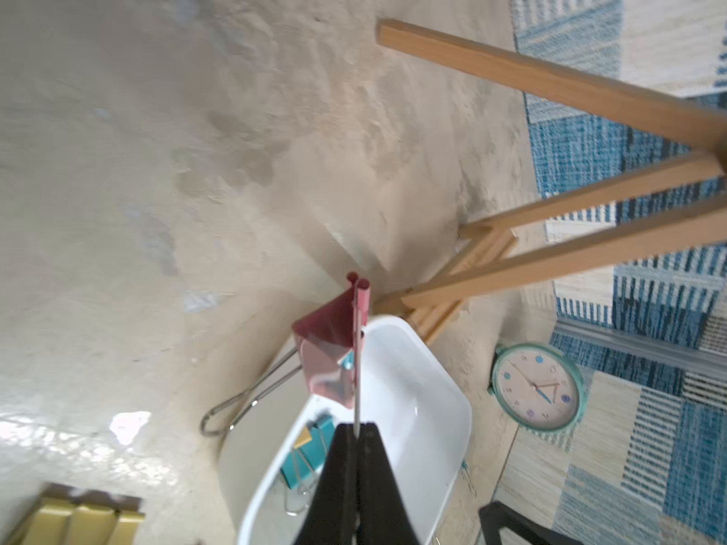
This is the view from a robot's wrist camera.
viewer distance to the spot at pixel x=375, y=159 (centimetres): 25.2
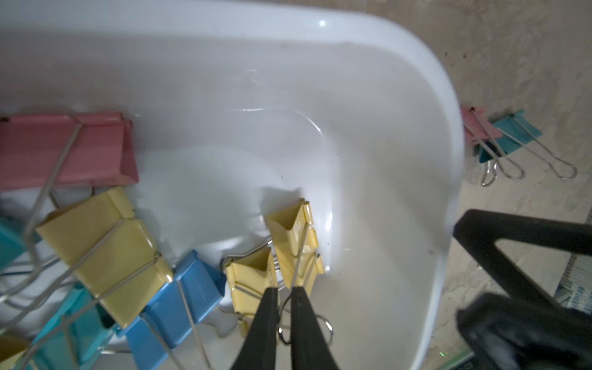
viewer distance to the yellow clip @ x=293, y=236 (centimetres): 11.1
